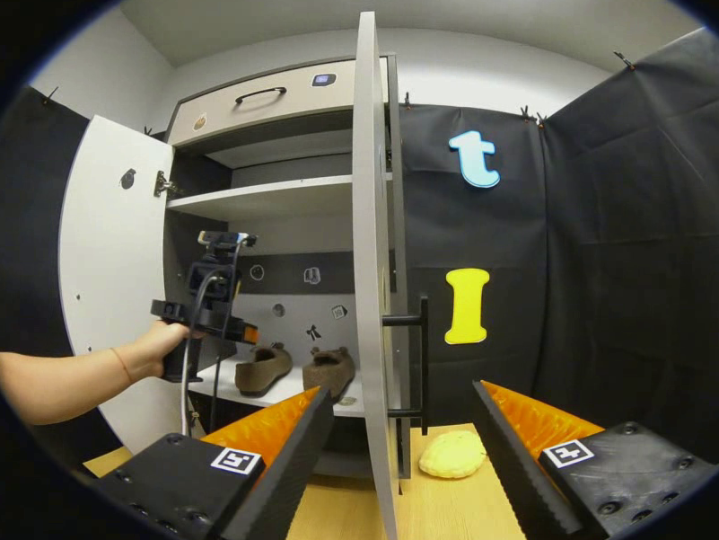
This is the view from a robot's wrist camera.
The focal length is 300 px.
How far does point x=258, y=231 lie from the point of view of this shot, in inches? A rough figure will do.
31 in
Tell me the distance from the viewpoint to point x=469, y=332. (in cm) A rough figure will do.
102 cm
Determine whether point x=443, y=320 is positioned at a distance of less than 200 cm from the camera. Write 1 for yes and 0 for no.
1
